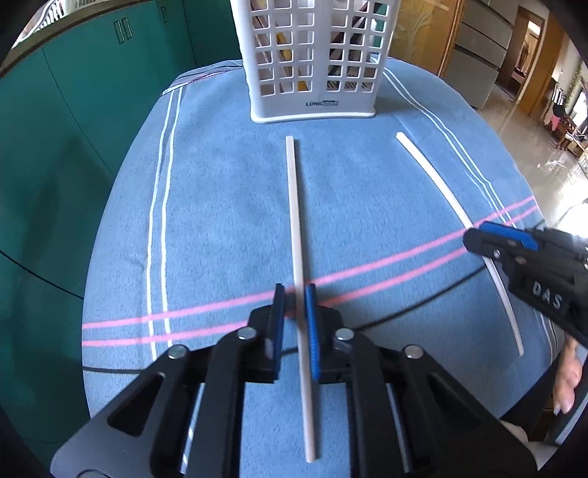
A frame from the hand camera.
z offset the spot at pixel (128,136) from the spot at pixel (221,110) (millimetres) = 340
the spot at pixel (179,321) depth value (millimetres) = 121
the spot at pixel (325,46)–the spot at pixel (309,54) distance (millimetres) = 16
camera range to the spot at pixel (325,46) (millimetres) = 143
depth reading for the spot at pixel (309,54) (millimetres) = 150
straight-line distance the spot at pixel (179,321) to the spot at pixel (128,136) (millimetres) = 773
